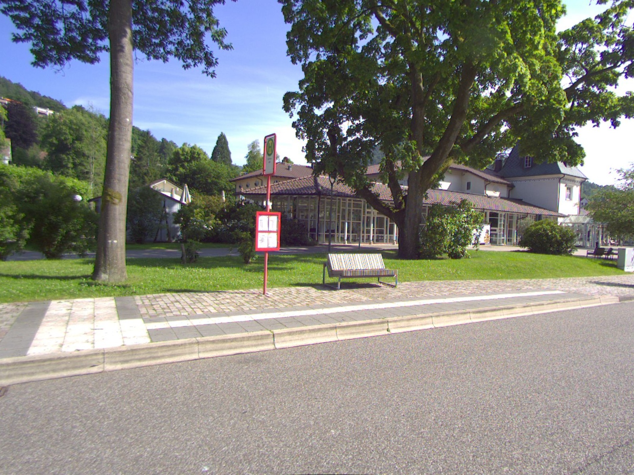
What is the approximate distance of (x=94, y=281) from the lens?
7.88 meters

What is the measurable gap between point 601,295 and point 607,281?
4257mm

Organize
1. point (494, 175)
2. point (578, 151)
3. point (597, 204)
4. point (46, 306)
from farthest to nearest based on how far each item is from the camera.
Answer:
point (494, 175) > point (597, 204) > point (578, 151) > point (46, 306)

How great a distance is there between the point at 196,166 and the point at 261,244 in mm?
67227

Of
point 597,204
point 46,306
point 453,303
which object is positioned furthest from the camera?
point 597,204

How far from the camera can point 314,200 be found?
104 feet

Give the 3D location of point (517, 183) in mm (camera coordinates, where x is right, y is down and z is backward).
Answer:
(24975, -6444, -47725)

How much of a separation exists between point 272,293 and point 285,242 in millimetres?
16907

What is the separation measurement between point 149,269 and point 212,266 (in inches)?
62.8

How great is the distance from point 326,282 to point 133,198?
55.9 feet

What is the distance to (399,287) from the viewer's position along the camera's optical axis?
360 inches

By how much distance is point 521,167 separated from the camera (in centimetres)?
4743

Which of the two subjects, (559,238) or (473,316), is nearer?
(473,316)

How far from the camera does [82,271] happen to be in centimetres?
890

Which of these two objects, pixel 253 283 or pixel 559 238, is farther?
pixel 559 238

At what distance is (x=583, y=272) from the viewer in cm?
1577

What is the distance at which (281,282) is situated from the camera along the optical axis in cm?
905

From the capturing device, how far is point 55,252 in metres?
12.5

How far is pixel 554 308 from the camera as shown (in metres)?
8.41

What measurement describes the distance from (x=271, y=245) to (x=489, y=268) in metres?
9.68

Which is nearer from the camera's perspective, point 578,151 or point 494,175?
point 578,151

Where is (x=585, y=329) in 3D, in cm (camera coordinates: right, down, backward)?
(456, 151, -644)

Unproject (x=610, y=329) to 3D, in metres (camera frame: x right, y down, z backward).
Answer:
(5.05, 1.51, -6.52)
